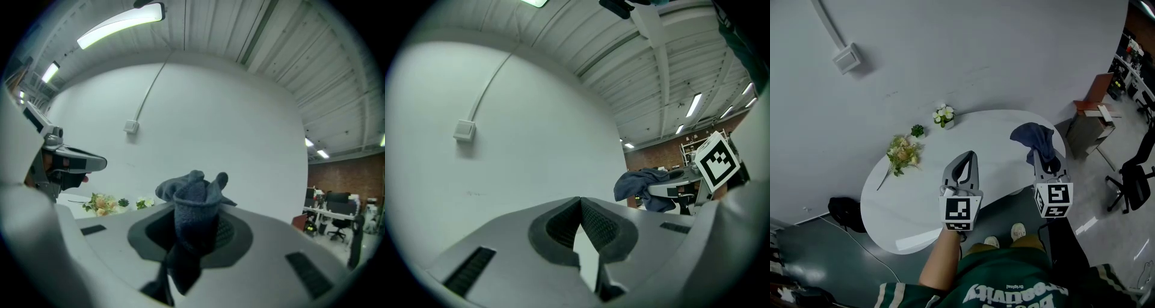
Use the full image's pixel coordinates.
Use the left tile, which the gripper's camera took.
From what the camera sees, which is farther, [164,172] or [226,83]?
[226,83]

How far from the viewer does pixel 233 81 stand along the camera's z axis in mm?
735

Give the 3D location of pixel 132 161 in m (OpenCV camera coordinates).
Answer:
(-0.425, 0.043, 0.560)

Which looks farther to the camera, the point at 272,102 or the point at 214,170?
the point at 272,102

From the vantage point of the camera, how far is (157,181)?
55.5 centimetres

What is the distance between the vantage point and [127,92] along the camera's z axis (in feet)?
2.079

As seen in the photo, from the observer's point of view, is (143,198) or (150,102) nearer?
(143,198)

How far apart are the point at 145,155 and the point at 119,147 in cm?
22.7

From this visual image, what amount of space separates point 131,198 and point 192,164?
1.622ft

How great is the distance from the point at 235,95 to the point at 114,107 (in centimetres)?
110.9

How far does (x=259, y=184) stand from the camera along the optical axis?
0.598m

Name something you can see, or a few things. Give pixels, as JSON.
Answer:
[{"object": "cloth", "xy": [195, 208]}]

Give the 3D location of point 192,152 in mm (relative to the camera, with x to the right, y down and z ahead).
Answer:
(-8, -15, 597)

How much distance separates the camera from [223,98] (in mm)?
683

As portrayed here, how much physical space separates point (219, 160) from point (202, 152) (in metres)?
0.128

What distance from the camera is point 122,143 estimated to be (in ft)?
1.874

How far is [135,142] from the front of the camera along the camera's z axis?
0.580 meters

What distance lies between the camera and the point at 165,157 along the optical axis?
58.0 centimetres
